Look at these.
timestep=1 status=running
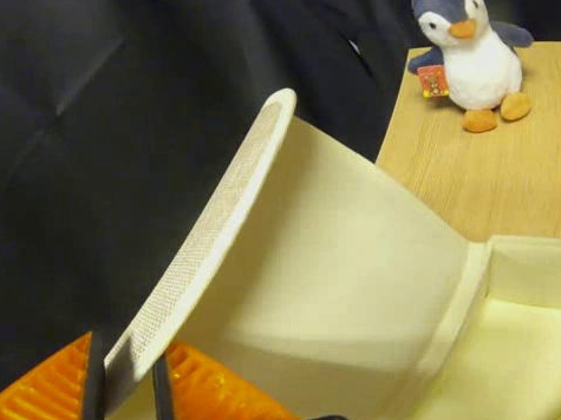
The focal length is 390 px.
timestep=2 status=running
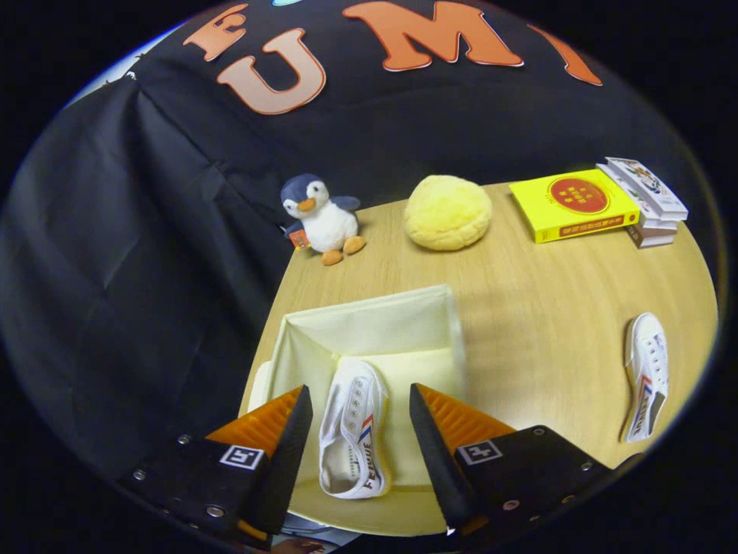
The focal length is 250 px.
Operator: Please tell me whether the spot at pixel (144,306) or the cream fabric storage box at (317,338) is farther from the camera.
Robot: spot at pixel (144,306)
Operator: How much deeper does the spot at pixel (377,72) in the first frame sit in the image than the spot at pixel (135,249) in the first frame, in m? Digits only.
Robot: 0.156
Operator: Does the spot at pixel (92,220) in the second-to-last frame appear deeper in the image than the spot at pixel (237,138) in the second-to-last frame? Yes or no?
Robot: No
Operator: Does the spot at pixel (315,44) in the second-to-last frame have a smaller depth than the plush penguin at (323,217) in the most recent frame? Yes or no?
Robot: No
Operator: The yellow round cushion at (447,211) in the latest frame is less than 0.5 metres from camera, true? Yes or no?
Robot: Yes
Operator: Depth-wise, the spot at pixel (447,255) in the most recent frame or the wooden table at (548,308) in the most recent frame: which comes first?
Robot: wooden table at (548,308) in the most recent frame
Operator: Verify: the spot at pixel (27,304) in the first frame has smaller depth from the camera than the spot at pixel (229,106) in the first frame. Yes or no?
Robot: Yes
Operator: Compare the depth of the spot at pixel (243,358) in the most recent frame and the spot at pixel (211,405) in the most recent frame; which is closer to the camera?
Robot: spot at pixel (211,405) in the most recent frame
